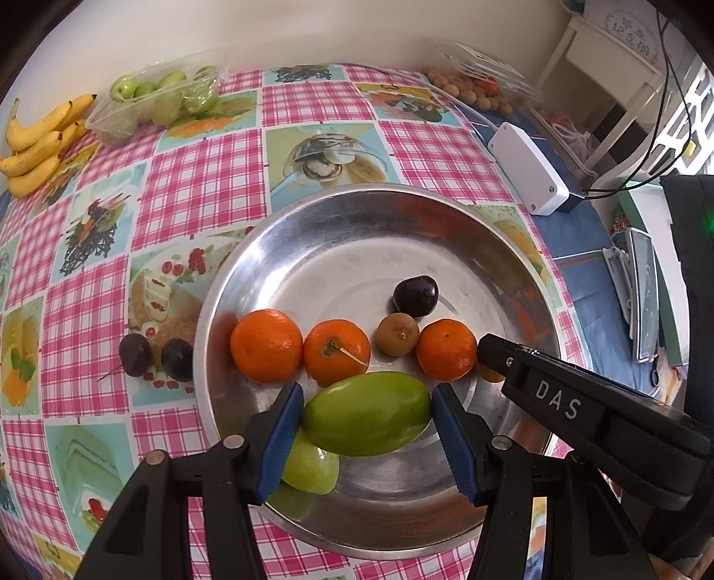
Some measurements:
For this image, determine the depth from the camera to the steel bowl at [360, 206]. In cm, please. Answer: 19.0 cm from the camera.
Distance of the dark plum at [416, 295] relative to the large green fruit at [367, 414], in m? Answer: Just about 0.089 m.
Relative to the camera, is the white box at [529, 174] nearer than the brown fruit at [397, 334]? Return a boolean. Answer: False
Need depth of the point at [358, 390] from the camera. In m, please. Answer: 0.102 m from the camera.
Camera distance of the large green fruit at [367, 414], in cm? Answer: Looks like 9.8 cm.
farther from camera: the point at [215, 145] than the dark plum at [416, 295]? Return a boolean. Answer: True
